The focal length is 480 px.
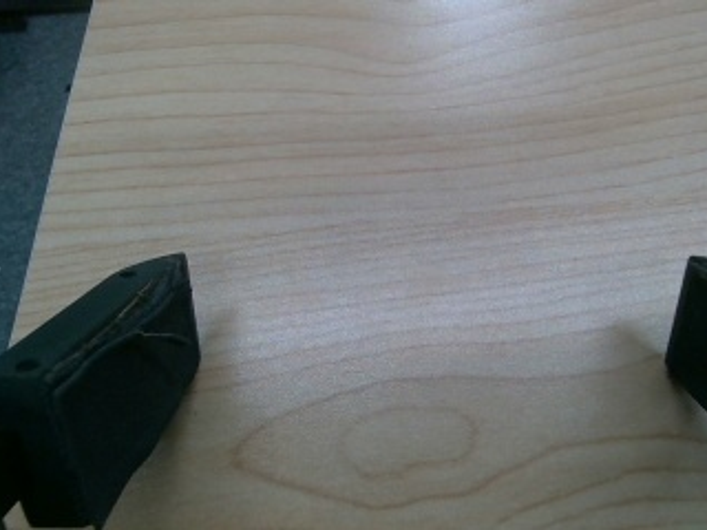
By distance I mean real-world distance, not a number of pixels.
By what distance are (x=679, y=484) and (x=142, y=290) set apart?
98 millimetres

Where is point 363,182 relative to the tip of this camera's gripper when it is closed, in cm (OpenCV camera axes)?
(-1.4, -2.2, 0.2)

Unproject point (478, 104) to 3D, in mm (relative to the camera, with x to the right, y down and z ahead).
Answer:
(32, -41, 121)

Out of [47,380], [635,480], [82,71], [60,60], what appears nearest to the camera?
[47,380]

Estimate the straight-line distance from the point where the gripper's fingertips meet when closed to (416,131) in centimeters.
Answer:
3.6

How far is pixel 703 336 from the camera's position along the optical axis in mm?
70

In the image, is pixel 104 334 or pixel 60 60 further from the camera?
pixel 60 60

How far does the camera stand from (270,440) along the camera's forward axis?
91mm

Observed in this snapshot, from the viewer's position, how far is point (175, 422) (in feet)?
0.31

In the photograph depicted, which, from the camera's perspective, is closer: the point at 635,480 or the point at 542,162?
the point at 635,480

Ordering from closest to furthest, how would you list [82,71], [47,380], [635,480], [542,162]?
[47,380], [635,480], [542,162], [82,71]

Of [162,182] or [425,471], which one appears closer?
[425,471]

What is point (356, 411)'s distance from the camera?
0.302 ft

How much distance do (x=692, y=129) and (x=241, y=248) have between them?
0.11 m

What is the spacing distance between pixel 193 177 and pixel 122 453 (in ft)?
0.22

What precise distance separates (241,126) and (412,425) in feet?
0.27

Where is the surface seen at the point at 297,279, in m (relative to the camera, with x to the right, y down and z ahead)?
(-0.012, 0.003, 0.104)

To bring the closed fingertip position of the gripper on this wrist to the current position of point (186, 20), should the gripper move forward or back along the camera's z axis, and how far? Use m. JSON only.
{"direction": "forward", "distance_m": 0.028}

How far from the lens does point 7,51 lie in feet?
3.60

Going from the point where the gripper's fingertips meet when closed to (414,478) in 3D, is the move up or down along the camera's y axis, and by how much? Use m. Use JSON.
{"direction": "down", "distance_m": 0.037}

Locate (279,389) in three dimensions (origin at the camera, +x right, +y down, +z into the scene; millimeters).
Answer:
(-14, 24, 95)

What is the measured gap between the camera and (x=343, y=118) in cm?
12.1

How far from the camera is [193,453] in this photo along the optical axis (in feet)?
0.30

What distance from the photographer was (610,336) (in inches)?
3.72

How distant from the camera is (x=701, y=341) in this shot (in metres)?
0.07

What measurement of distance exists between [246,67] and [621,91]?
0.325ft
